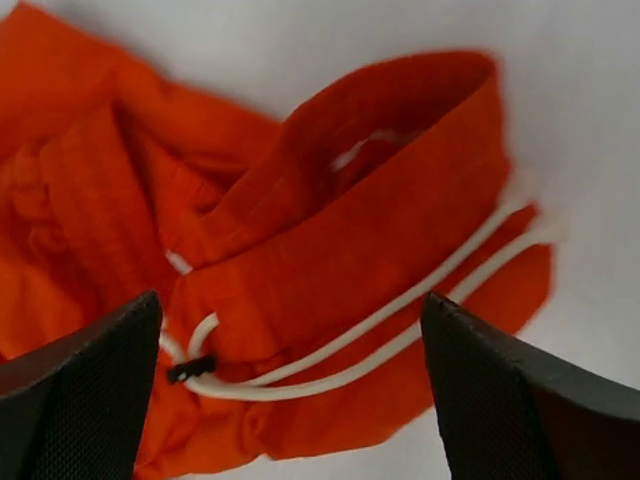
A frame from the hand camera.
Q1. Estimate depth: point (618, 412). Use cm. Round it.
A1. 6 cm from the camera.

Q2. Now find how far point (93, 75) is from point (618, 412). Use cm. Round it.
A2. The distance is about 32 cm.

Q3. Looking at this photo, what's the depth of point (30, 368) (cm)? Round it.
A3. That's 9 cm.

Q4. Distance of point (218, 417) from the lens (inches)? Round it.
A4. Close to 11 in.

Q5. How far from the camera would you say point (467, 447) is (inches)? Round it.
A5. Close to 4 in.

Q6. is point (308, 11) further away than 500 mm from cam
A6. No.

